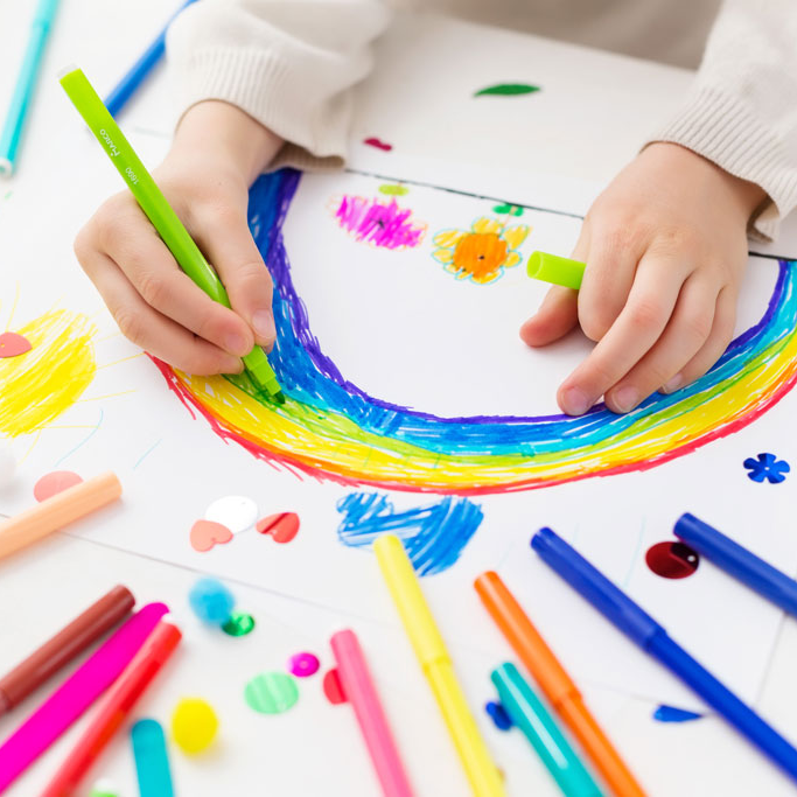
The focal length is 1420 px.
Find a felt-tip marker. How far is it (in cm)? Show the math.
Location: (159, 211)
Edges: (68, 70), (281, 403)
Size in the image = sqrt((281 - 68)^2 + (403 - 70)^2) = 395 px
True size ≈ 12.8 cm
Depth = focal length * true size / size in the image = 1420 * 12.8 / 395 = 46.0 cm
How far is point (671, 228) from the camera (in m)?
0.475
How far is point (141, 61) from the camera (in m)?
0.607
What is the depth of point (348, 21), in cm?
57.7
